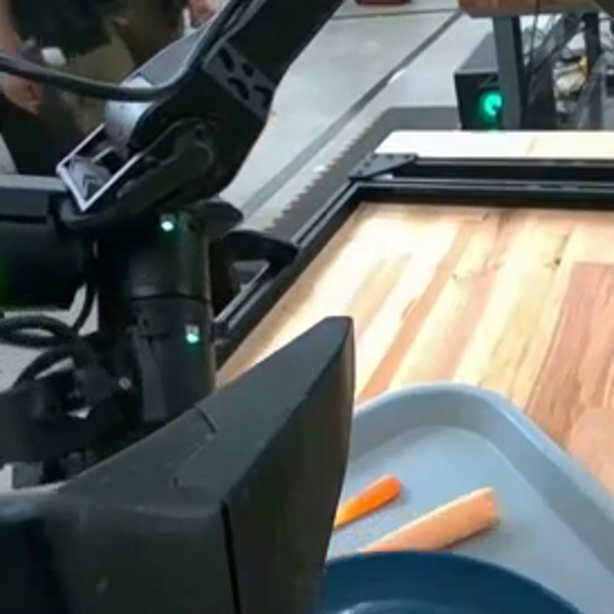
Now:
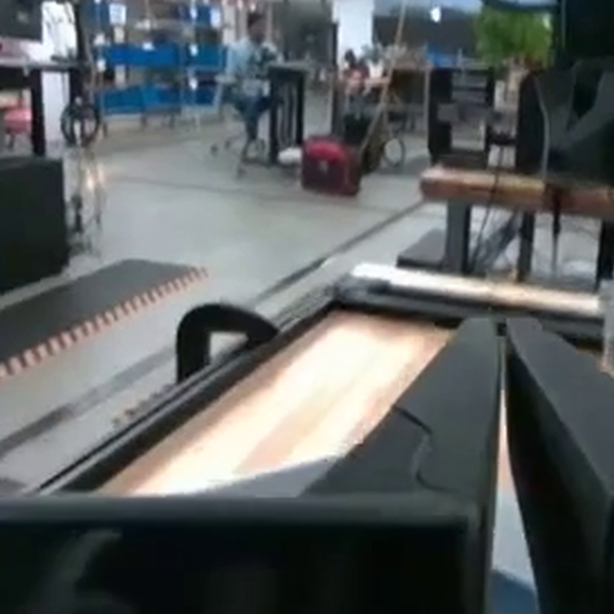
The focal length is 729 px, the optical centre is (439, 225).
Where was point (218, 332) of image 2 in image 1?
[239, 263]
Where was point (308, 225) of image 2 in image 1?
[368, 41]
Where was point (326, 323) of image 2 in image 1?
[353, 220]
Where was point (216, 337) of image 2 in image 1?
[237, 269]
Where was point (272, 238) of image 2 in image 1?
[335, 62]
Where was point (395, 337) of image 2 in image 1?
[428, 225]
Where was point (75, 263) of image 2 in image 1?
hidden
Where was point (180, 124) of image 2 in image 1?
out of view
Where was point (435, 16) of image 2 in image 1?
out of view
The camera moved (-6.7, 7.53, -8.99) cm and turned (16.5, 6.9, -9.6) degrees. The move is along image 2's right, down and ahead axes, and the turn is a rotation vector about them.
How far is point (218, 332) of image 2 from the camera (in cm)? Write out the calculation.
Same point in image 1: (239, 263)
Lens distortion: small
With the camera's turn undone = (239, 263) rotated by (-16.5, -6.9, 9.6) degrees = (104, 442)
Shift in x = 104 - 218 = -114 px
Pixels from centre = 104 - 439 = -335 px
Depth = (focal length * move right - pixels from centre * move ahead) / shift = (729 * (-6.7) - (-335) * (-8.99)) / (-114) = (-4884.3 - 3011.65) / (-114) = -7895.95 / (-114) = 69.3 cm
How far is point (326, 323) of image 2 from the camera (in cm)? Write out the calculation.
Same point in image 1: (353, 220)
Lens distortion: small
With the camera's turn undone = (353, 220) rotated by (-16.5, -6.9, 9.6) degrees = (241, 414)
Shift in y = 414 - 323 = 91 px
Pixels from centre = 414 - 225 = 189 px
Depth = (focal length * move down - pixels from centre * move ahead) / shift = (729 * 7.53 - 189 * (-8.99)) / 91 = (5489.37 - (-1699.11)) / 91 = 7188.48 / 91 = 79.0 cm
